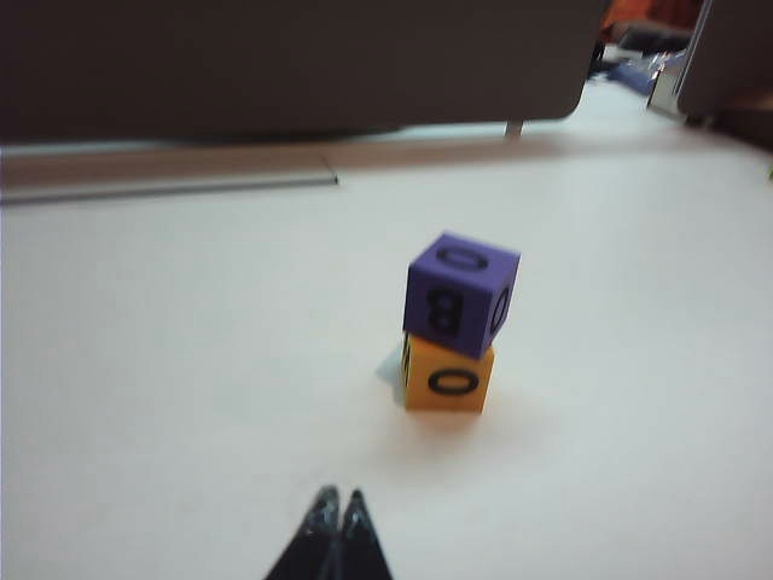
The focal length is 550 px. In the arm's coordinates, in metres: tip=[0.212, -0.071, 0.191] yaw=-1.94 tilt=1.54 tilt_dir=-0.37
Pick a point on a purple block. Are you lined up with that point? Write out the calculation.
Purple block: at (463, 278)
Where the gripper would land if lowered vertically: below the image
Offset right in the image ≈ 0.047 m
Offset up in the image ≈ 0.203 m
Image right, in the arm's axes = (cos(yaw), sin(yaw)) = (cos(-1.94), sin(-1.94)) = (-0.361, -0.933)
Image up, in the arm's axes = (-sin(yaw), cos(yaw)) = (0.933, -0.361)
Move = offset right * image right + offset up * image up = 0.047 * (-0.361, -0.933) + 0.203 * (0.933, -0.361) = (0.172, -0.117) m
New position = tip + move = (0.212, -0.071) + (0.172, -0.117) = (0.384, -0.188) m
Length of the move = sqrt(0.172^2 + (-0.117)^2) = 0.208 m
Lined up (within 0.02 m)? 0.208 >= 0.02, so no
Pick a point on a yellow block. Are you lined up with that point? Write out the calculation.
Yellow block: at (443, 380)
Where the gripper would land if lowered vertically: below the image
Offset right in the image ≈ 0.043 m
Offset up in the image ≈ 0.200 m
Image right, in the arm's axes = (cos(yaw), sin(yaw)) = (cos(-1.94), sin(-1.94)) = (-0.361, -0.933)
Image up, in the arm's axes = (-sin(yaw), cos(yaw)) = (0.933, -0.361)
Move = offset right * image right + offset up * image up = 0.043 * (-0.361, -0.933) + 0.200 * (0.933, -0.361) = (0.171, -0.112) m
New position = tip + move = (0.212, -0.071) + (0.171, -0.112) = (0.383, -0.183) m
Length of the move = sqrt(0.171^2 + (-0.112)^2) = 0.204 m
Lined up (within 0.02 m)? 0.204 >= 0.02, so no
